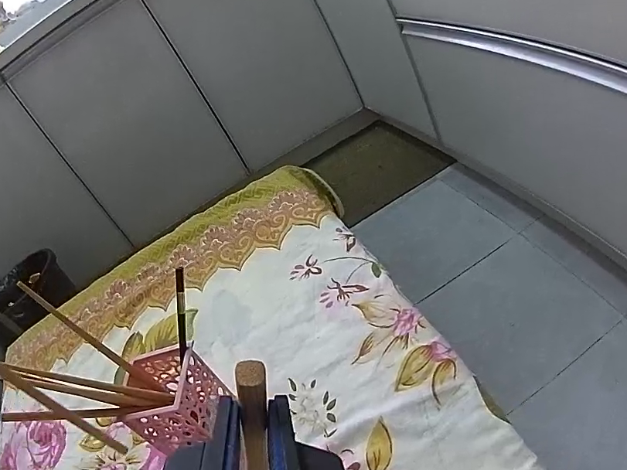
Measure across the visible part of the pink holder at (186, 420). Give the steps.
Actual span: about 9.3 cm
Edge pixels: (133, 431), (207, 365)
Span in pixels = sqrt((207 - 133)^2 + (431 - 365)^2) = 99 px
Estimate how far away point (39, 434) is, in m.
0.60
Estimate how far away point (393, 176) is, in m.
1.17
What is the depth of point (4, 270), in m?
1.27
